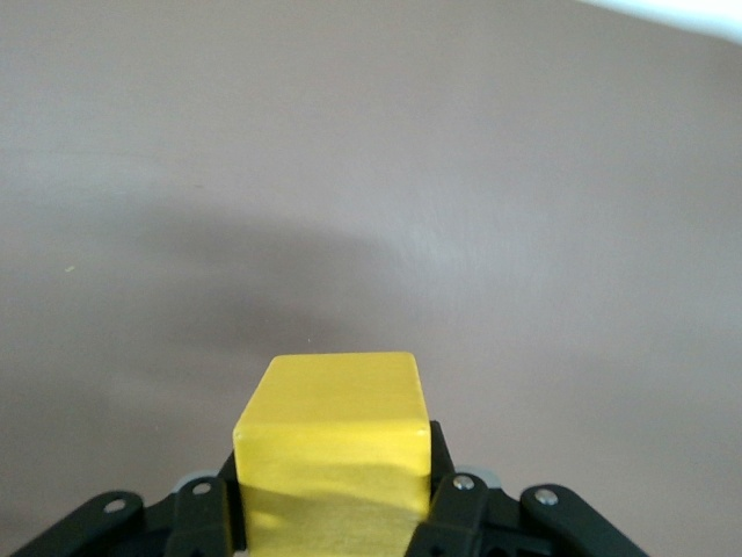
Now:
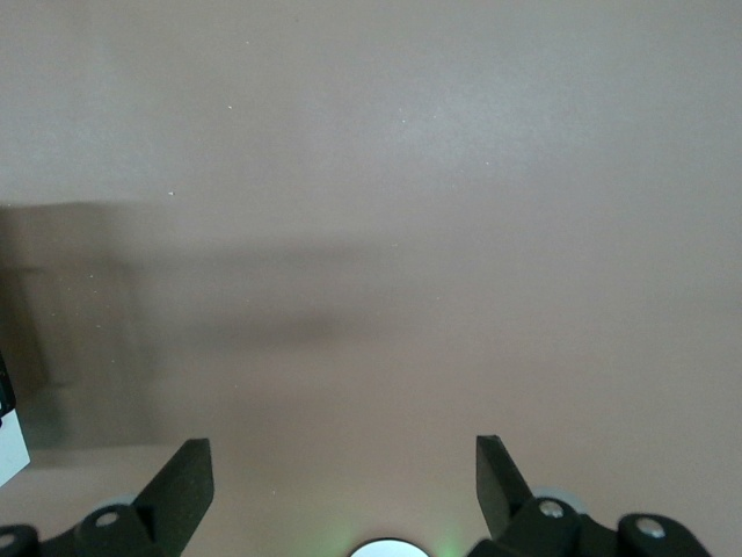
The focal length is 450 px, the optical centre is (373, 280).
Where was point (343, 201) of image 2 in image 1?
[188, 441]
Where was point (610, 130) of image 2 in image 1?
[565, 449]
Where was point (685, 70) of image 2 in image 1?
[670, 403]
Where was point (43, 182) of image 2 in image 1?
out of view
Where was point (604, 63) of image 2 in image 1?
[577, 365]
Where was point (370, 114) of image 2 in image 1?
[258, 339]
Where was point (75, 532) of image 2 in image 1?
on the gripper
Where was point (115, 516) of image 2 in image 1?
on the gripper
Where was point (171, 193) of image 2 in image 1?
out of view
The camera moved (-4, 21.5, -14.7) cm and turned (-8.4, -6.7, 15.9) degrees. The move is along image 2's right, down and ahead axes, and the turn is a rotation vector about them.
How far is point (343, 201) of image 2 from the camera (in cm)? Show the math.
Same point in image 1: (188, 441)
Lens distortion: small
Without the rotation = (188, 441) rotated by (8.4, 6.7, -15.9) degrees = (291, 400)
Disparity in y = 400 - 201 = 199 px
Pixels from centre = 400 - 280 = 120 px
Depth = (focal length × move down - pixels from centre × move ahead) / disparity = (450 × 21.5 - 120 × (-14.7)) / 199 = (9675 - (-1764)) / 199 = 11439 / 199 = 57.5 cm
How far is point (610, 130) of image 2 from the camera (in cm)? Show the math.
Same point in image 1: (565, 449)
Lens distortion: small
Without the rotation = (565, 449) rotated by (8.4, 6.7, -15.9) degrees = (654, 319)
Disparity in y = 319 - 130 = 189 px
Pixels from centre = 319 - 280 = 39 px
Depth = (focal length × move down - pixels from centre × move ahead) / disparity = (450 × 21.5 - 39 × (-14.7)) / 189 = (9675 - (-573.3)) / 189 = 10248.3 / 189 = 54.2 cm
